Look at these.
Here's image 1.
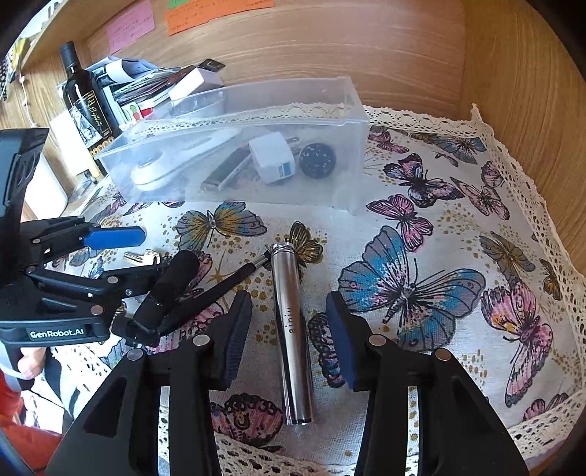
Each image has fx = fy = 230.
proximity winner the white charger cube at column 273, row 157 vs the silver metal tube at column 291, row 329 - The silver metal tube
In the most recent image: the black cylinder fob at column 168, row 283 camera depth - 120 millimeters
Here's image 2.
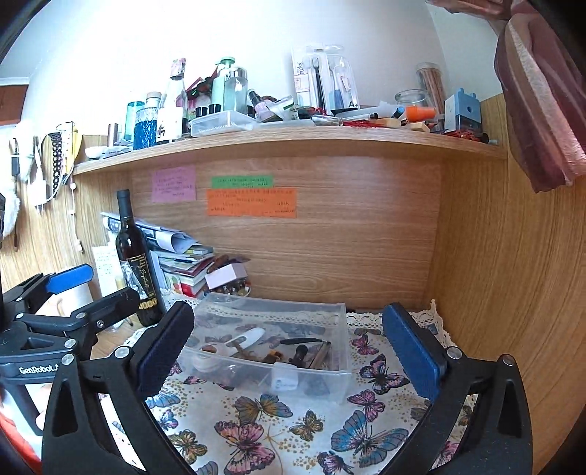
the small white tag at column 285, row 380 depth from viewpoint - 250 millimeters
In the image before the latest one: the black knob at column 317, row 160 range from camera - 140 millimeters
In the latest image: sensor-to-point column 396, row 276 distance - 465 millimeters
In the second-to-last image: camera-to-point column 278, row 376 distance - 100 millimeters
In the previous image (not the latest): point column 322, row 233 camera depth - 157 millimeters
